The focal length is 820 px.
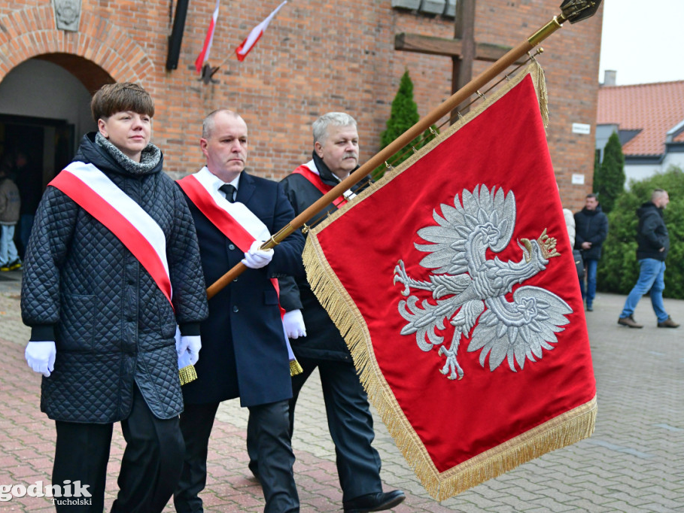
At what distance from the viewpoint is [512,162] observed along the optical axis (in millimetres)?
3393

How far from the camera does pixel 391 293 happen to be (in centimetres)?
364

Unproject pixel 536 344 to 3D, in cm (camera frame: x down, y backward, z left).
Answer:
(35, -328, -78)

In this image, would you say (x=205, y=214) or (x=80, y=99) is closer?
(x=205, y=214)

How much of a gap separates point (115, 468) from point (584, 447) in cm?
324

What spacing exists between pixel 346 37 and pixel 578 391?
11.1 metres

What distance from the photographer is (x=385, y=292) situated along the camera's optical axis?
12.0 feet

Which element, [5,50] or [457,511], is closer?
[457,511]

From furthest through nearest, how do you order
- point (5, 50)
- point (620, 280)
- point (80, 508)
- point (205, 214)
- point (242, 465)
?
point (620, 280)
point (5, 50)
point (242, 465)
point (205, 214)
point (80, 508)

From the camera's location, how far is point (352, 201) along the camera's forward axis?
3.75 m

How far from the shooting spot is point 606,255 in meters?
19.6

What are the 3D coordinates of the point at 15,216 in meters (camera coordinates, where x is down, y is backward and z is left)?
(-0.71, -14.37, 5.74)

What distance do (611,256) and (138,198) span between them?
17.8 metres

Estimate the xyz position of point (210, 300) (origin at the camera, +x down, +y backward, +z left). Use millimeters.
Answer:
(202, -3758, 605)

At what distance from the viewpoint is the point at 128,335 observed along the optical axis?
3.11 m

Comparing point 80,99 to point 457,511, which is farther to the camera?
point 80,99

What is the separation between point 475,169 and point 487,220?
225mm

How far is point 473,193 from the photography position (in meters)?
3.47

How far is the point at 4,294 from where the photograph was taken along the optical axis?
11.5 m

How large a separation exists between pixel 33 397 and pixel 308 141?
25.7 ft

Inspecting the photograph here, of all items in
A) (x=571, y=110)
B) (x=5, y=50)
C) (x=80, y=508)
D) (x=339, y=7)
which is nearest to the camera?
(x=80, y=508)

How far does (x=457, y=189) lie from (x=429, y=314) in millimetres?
547

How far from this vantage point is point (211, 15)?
12280 mm
